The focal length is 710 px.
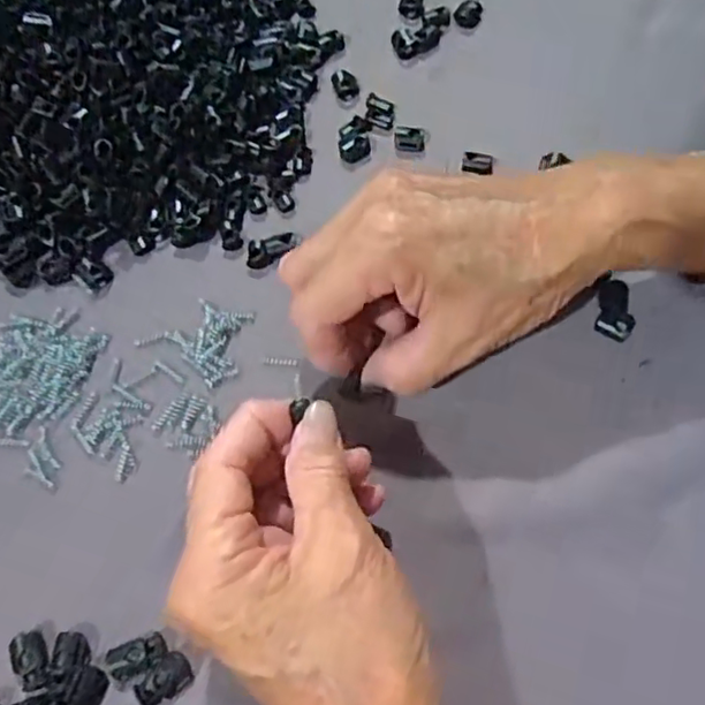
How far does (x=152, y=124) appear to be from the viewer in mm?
351

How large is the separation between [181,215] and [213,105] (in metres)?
0.060

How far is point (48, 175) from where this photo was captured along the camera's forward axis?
0.344 meters

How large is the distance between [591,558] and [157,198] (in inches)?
9.98

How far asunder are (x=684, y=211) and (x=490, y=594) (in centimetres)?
15.9

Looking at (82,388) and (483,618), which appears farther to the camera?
(82,388)

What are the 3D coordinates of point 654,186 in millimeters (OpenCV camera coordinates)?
(110, -60, 257)

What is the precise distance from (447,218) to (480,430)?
0.320 ft

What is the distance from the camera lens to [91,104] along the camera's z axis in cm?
35.3

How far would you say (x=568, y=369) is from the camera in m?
0.314

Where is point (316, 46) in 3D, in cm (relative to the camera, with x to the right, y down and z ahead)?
(-2.0, -16.6, 39.0)

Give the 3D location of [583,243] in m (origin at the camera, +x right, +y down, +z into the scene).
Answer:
(0.082, -0.038, 0.250)

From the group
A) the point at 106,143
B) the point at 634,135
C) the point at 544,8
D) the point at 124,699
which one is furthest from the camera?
the point at 634,135

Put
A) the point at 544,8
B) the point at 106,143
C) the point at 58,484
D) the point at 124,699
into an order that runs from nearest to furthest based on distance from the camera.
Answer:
the point at 124,699 < the point at 58,484 < the point at 106,143 < the point at 544,8

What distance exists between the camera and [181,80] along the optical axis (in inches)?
14.58

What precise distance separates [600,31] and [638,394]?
0.267 m

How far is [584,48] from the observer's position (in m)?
0.468

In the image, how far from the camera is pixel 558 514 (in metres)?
0.279

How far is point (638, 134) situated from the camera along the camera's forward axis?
1.680 feet

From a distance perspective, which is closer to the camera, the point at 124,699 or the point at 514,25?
the point at 124,699

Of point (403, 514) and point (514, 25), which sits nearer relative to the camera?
point (403, 514)

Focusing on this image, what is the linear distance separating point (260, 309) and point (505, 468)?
0.131 meters

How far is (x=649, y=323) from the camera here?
1.031ft
